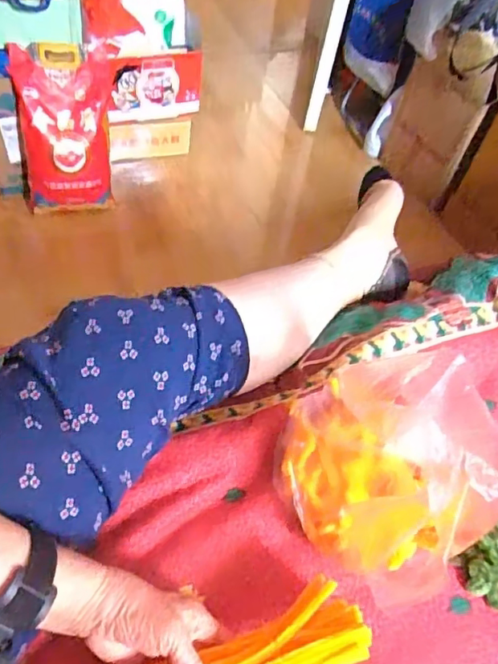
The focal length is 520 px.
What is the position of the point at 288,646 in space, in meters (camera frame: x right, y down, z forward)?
(0.028, 0.233, 0.377)

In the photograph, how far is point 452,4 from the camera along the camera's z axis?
1414 millimetres

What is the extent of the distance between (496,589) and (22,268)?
5.154 ft

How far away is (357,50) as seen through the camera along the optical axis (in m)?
1.777

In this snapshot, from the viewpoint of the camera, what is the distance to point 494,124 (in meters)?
1.437

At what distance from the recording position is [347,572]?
47.0 cm

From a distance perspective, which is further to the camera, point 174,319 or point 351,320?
point 351,320

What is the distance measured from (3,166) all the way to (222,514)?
1.427 m

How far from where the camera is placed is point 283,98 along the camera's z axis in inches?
101.48

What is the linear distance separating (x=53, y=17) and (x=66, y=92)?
7.27 inches

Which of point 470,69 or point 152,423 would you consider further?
point 470,69

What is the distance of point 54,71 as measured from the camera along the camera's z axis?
56.72 inches

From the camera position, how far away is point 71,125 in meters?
1.438

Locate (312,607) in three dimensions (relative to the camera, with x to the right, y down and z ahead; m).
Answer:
(0.048, 0.215, 0.400)

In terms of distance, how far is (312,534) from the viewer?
18.39 inches

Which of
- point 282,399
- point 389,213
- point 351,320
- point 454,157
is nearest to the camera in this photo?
point 282,399

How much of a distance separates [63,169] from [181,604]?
1.371m

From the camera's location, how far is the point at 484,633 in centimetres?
45.1

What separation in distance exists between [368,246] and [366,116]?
1.356m

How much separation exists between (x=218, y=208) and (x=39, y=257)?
68.1 cm

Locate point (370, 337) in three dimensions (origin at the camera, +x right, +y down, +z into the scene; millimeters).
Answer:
(133, 8, 604)

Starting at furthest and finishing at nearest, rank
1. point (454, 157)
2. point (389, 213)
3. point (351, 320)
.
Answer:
1. point (454, 157)
2. point (389, 213)
3. point (351, 320)

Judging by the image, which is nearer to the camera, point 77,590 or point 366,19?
point 77,590
